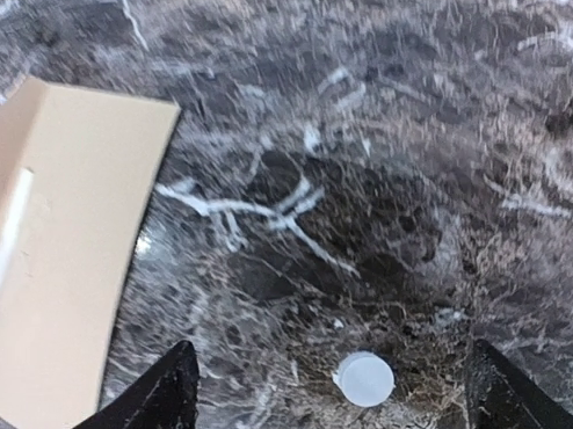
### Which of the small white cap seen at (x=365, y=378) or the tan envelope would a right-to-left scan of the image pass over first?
the small white cap

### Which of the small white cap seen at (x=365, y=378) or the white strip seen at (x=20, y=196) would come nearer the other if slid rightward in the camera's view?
the white strip

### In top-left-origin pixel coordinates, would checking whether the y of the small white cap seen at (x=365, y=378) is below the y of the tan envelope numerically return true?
no

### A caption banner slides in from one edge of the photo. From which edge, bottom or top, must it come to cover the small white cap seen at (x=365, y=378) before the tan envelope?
bottom

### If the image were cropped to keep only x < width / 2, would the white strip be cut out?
no

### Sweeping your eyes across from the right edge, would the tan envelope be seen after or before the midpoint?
after

